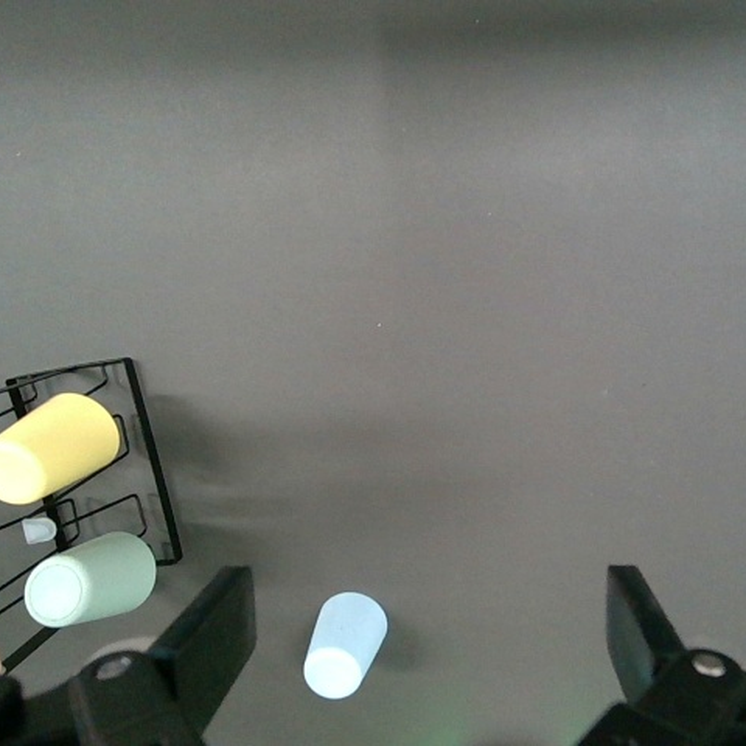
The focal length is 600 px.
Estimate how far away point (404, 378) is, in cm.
58.9
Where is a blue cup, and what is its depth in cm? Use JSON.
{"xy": [345, 645], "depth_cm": 57.6}
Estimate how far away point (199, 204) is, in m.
0.564
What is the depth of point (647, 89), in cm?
51.9
